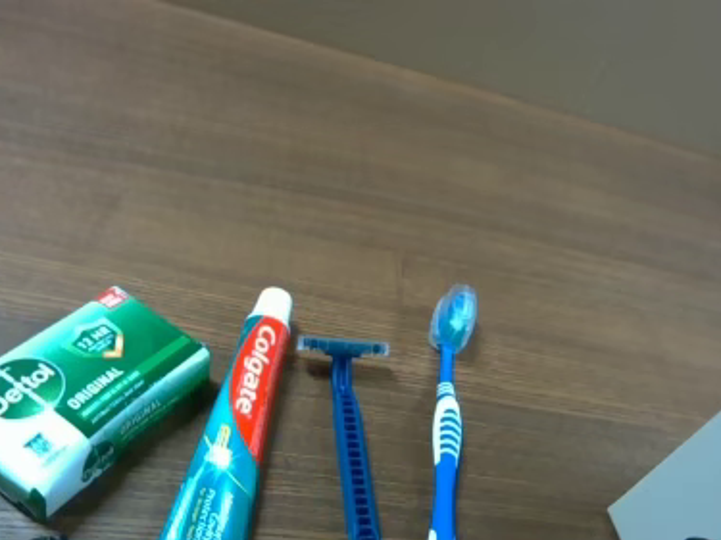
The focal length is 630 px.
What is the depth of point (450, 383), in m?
0.30
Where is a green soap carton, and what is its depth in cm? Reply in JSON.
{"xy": [35, 421], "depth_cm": 21.3}
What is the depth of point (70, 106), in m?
0.39
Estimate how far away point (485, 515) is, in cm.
27.3
